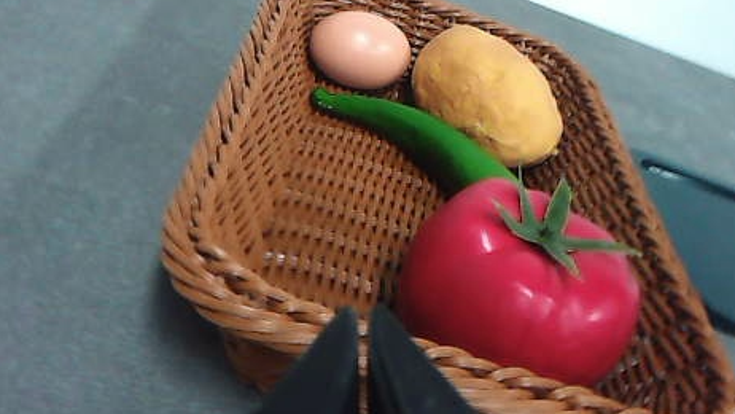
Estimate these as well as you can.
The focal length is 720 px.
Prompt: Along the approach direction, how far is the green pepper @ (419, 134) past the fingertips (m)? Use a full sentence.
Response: Depth-wise, along the approach, the green pepper @ (419, 134) lies in front of the fingers by 0.240 meters.

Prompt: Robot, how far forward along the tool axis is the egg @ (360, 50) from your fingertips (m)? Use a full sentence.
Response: Depth-wise, along the approach, the egg @ (360, 50) lies in front of the fingers by 0.284 meters.

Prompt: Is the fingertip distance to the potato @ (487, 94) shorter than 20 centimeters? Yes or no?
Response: no

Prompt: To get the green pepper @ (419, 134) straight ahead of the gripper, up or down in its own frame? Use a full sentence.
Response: In the gripper's own frame, pointing straight at the green pepper @ (419, 134) requires the gripper to move down.

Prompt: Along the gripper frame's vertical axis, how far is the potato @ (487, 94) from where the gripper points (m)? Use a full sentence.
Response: The up/down offset of the potato @ (487, 94) from the tool axis, in the gripper frame, is 0.031 meters down.

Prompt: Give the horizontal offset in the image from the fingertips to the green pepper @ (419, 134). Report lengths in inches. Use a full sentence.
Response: The arm's lateral step to align the jaws with the green pepper @ (419, 134) is 1.1 inches to the right.

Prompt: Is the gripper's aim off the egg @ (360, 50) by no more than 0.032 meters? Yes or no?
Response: yes

